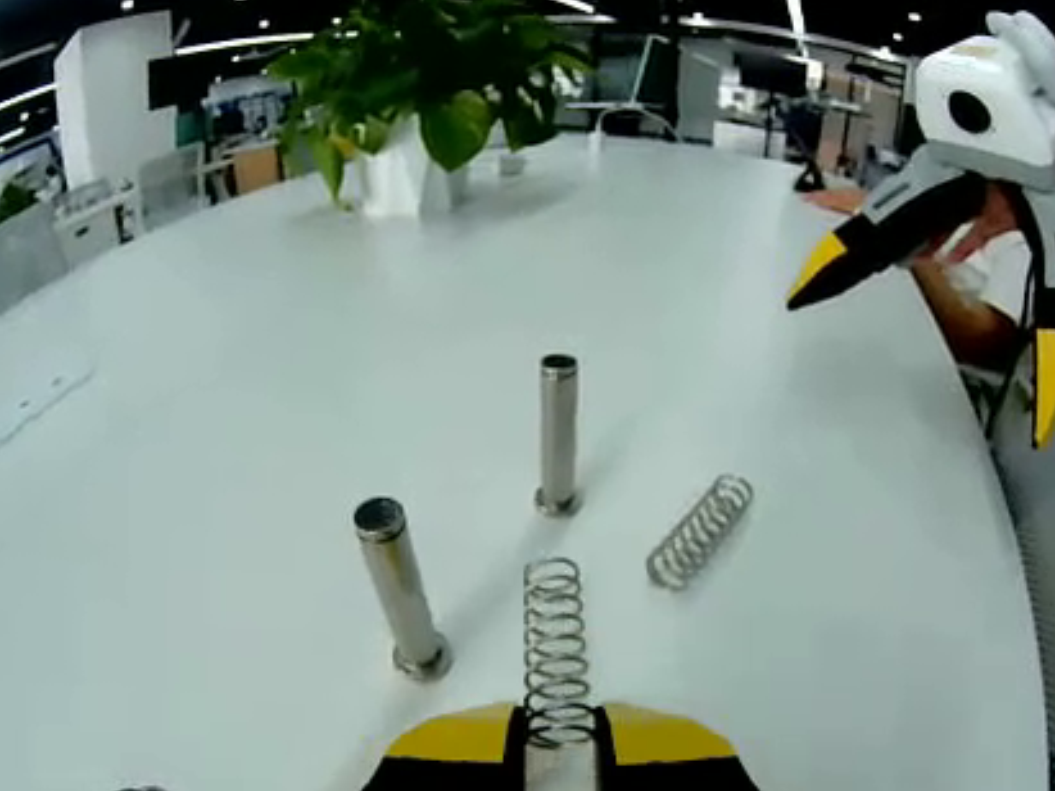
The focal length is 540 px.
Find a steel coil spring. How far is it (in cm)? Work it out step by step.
Pixel: (555, 609)
Edges: (523, 655), (585, 651)
Span in the image = √((585 − 523)² + (655 − 651)²) = 62 px
Real span ≈ 1.8 cm
Distance from the camera = focal length × real span ÷ span in the image = 540 × 1.8 ÷ 62 = 15.7 cm
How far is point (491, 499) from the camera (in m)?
0.204
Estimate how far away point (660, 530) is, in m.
0.191
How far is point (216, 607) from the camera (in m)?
0.159
